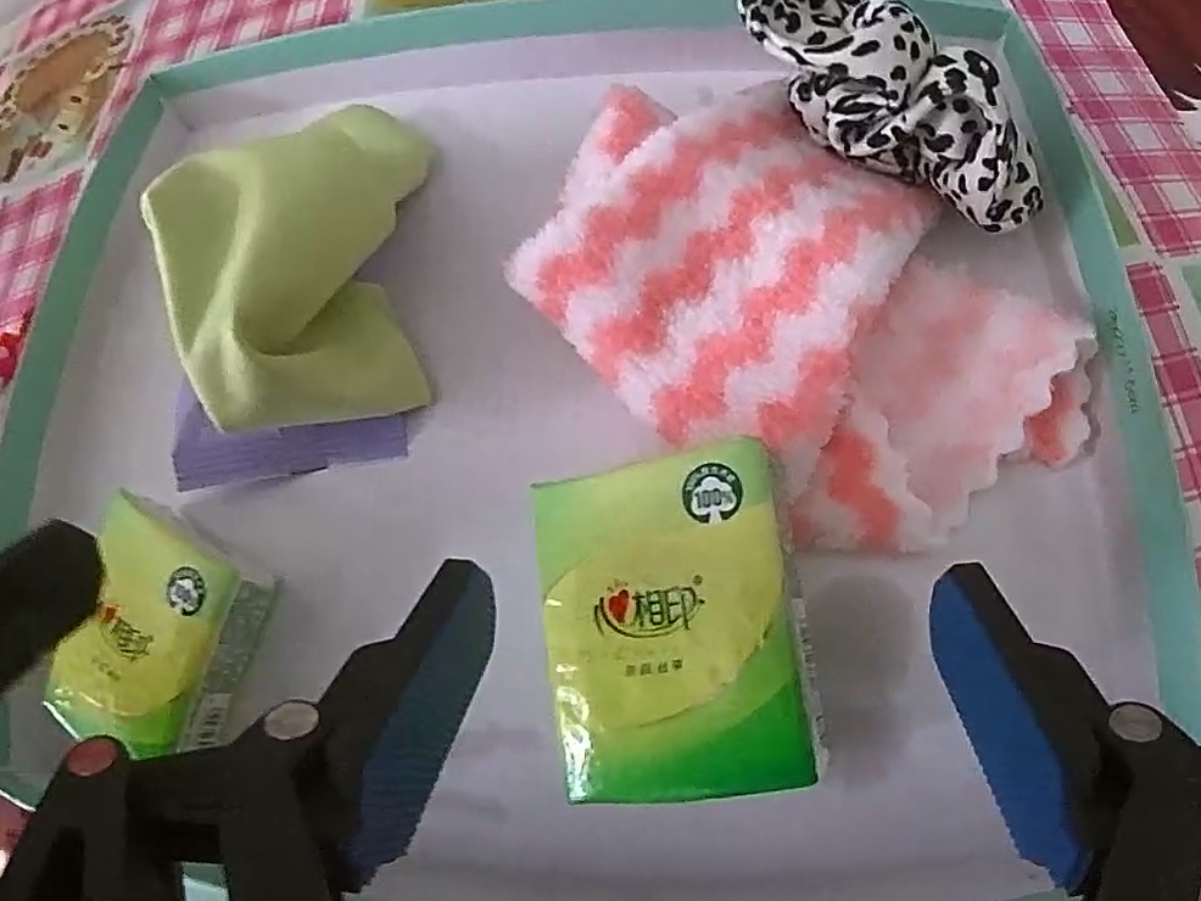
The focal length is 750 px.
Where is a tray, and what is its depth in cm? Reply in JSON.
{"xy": [891, 856], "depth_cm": 13.0}
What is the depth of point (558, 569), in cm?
13.4
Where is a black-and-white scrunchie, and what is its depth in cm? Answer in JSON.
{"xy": [911, 108], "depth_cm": 14.8}
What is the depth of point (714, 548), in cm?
12.7
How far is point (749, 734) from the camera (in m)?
0.116
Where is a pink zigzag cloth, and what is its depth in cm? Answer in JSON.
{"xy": [742, 285], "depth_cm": 14.7}
